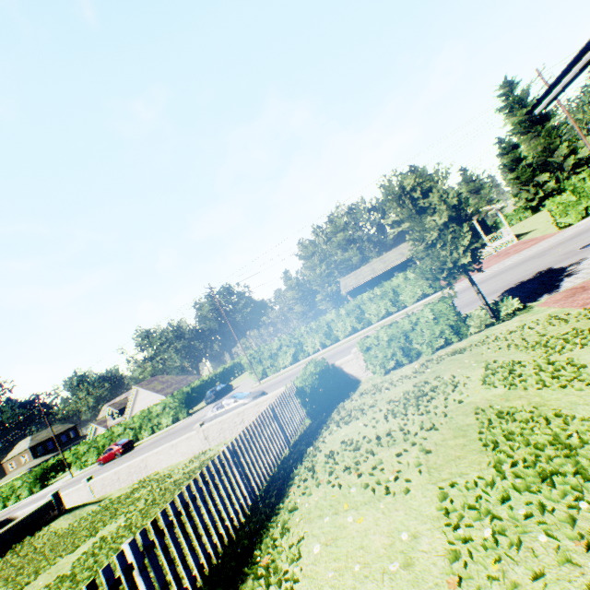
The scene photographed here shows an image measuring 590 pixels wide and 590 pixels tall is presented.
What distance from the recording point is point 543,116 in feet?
213

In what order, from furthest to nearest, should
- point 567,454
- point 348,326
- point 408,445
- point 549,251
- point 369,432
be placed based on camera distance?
point 348,326, point 549,251, point 369,432, point 408,445, point 567,454

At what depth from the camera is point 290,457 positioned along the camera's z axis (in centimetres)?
718

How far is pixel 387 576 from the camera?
2.91 meters

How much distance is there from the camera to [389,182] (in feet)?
37.9

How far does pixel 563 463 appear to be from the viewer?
9.97 ft

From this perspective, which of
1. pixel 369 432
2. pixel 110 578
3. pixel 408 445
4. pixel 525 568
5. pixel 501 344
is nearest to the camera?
pixel 525 568

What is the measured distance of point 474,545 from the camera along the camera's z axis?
2.72 meters

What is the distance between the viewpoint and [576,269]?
12.8 metres

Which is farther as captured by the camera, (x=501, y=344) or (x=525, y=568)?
(x=501, y=344)

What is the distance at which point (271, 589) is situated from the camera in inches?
138

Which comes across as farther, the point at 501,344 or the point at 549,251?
the point at 549,251

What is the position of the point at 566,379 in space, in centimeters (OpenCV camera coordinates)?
(437, 136, 475)

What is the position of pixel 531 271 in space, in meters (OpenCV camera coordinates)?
(13.48, -1.34, 16.81)

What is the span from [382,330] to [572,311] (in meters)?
6.04

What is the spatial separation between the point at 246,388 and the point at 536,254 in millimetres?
29403

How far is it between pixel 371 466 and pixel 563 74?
5.97 m

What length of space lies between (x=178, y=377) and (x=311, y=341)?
120 ft

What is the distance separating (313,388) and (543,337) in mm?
7194

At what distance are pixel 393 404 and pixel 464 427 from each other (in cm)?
252

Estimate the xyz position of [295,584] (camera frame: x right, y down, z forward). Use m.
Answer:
(0.01, 3.33, 3.39)

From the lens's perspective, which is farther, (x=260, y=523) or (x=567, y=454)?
(x=260, y=523)

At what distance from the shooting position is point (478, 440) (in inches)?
159
